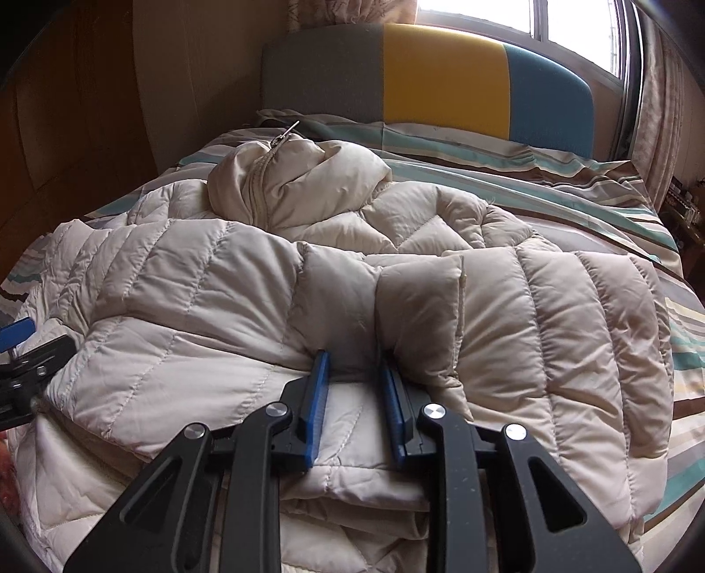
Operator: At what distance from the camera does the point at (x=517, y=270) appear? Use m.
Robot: 0.120 m
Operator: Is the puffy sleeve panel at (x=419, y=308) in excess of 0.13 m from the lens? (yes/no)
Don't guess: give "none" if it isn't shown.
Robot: No
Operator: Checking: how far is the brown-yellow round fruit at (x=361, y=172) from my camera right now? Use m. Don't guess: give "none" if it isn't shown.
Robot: none
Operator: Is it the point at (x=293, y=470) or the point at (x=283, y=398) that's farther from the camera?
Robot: The point at (x=283, y=398)
